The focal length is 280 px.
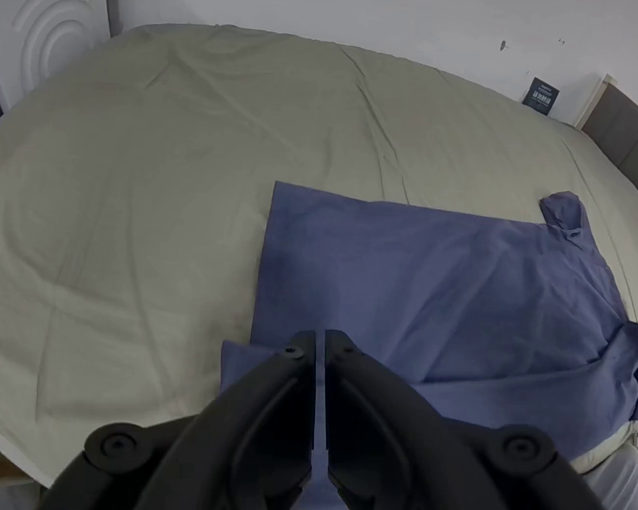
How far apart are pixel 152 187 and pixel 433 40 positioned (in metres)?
1.045

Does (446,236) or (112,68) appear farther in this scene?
(112,68)

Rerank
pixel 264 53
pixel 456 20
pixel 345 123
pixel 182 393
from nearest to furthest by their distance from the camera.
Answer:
pixel 182 393 < pixel 345 123 < pixel 264 53 < pixel 456 20

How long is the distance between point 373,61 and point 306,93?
1.201 feet

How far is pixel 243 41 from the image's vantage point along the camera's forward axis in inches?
23.53

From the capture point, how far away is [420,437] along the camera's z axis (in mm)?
53

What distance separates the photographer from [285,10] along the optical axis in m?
0.716

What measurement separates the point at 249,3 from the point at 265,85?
0.623m

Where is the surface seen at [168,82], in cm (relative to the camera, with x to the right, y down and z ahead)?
(-29.4, -31.8, 41.7)

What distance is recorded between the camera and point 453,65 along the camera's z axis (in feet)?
2.725

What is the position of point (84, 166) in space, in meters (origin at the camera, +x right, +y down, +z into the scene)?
(-0.324, -0.107, 0.286)

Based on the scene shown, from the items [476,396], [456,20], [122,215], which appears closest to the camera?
[476,396]

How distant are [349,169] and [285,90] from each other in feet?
0.783

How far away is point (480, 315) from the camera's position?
27.8 centimetres

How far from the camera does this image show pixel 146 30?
60.1cm

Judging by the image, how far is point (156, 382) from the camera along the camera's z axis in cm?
19.3

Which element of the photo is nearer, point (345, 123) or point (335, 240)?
point (335, 240)

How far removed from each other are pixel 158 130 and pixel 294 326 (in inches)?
13.29

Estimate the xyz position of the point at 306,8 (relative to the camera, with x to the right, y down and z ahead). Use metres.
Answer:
(-0.047, -0.840, 0.708)

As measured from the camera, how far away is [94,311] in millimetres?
208

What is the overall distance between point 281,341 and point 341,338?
0.445 ft

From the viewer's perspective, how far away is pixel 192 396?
0.195 m

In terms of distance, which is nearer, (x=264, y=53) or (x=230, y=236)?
(x=230, y=236)
